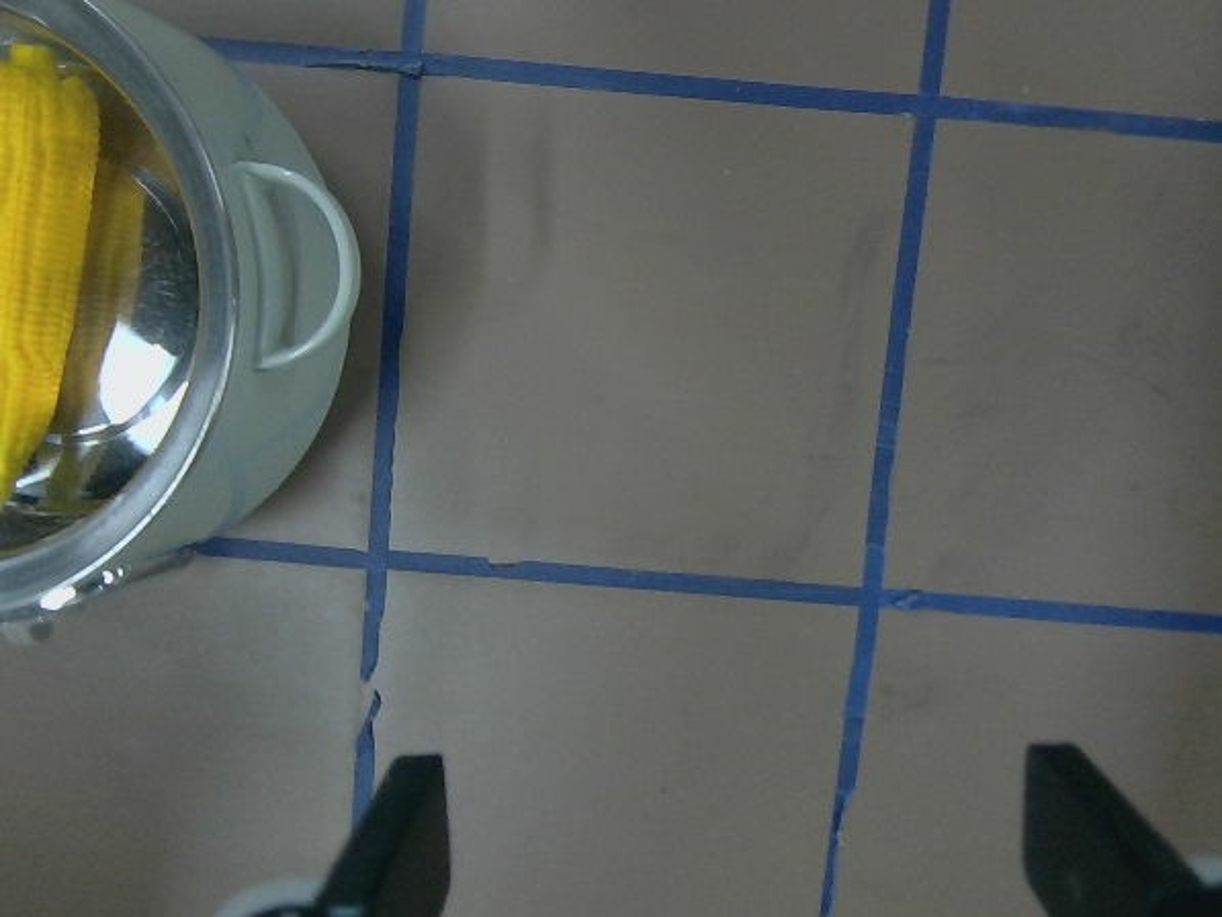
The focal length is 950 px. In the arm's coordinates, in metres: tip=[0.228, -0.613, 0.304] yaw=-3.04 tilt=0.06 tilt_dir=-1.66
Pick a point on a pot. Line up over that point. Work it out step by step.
Pot: pixel (211, 373)
Where the gripper would land: (683, 518)
Error right in the picture ~ -0.161 m
Error up in the picture ~ 0.073 m
Picture right, in the arm's axes = (cos(yaw), sin(yaw)) = (cos(-3.04), sin(-3.04)) = (-0.995, -0.101)
Picture up, in the arm's axes = (-sin(yaw), cos(yaw)) = (0.101, -0.995)
Move = error right * picture right + error up * picture up = -0.161 * (-0.995, -0.101) + 0.073 * (0.101, -0.995) = (0.168, -0.056) m
Target = tip + move = (0.228, -0.613) + (0.168, -0.056) = (0.396, -0.669) m
Distance to move = sqrt(0.168**2 + (-0.056)**2) = 0.177 m
Already lined up (within 0.02 m)? 0.177 >= 0.02, so no
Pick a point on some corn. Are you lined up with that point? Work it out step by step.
Corn: pixel (48, 109)
Where the gripper would land: (683, 518)
Error right in the picture ~ -0.237 m
Error up in the picture ~ 0.174 m
Picture right, in the arm's axes = (cos(yaw), sin(yaw)) = (cos(-3.04), sin(-3.04)) = (-0.995, -0.101)
Picture up, in the arm's axes = (-sin(yaw), cos(yaw)) = (0.101, -0.995)
Move = error right * picture right + error up * picture up = -0.237 * (-0.995, -0.101) + 0.174 * (0.101, -0.995) = (0.253, -0.149) m
Target = tip + move = (0.228, -0.613) + (0.253, -0.149) = (0.481, -0.762) m
Distance to move = sqrt(0.253**2 + (-0.149)**2) = 0.294 m
Lined up (within 0.02 m)? 0.294 >= 0.02, so no
